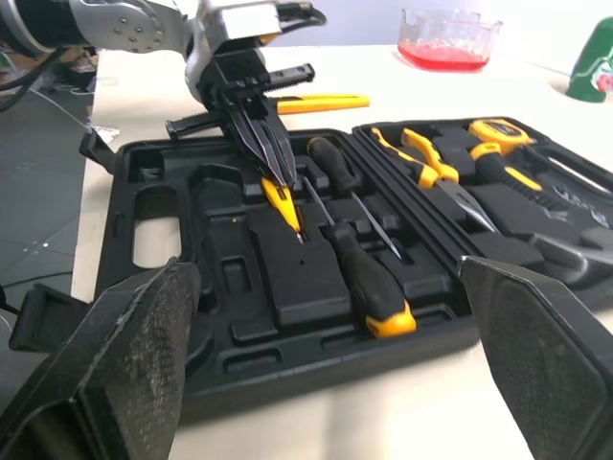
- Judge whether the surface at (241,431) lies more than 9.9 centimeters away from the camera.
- Yes
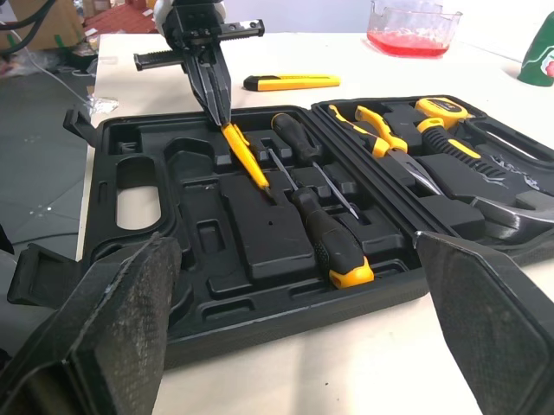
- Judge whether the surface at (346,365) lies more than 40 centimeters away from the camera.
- No
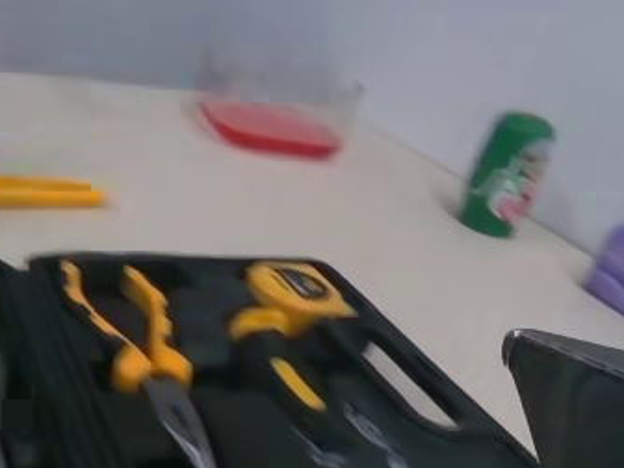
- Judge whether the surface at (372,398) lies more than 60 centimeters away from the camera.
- No
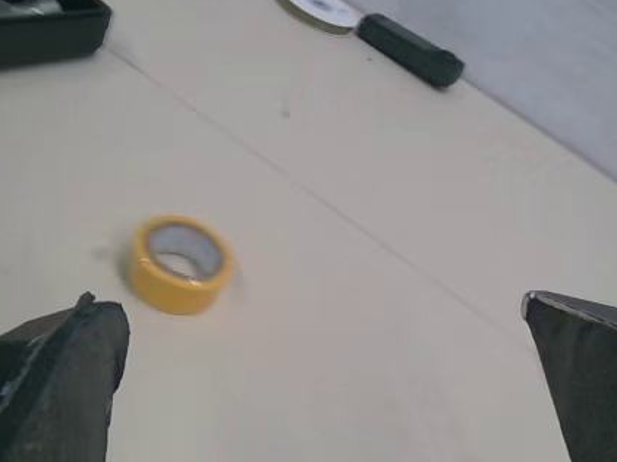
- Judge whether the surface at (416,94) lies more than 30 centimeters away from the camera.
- Yes
